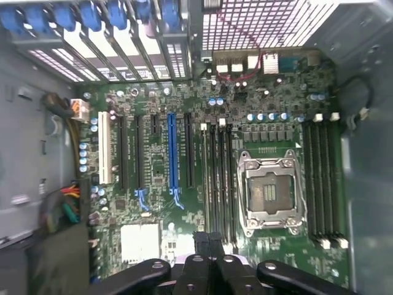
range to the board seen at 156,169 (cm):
29.5
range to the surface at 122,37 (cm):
19.7
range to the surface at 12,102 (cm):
20.1
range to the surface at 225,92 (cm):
29.6
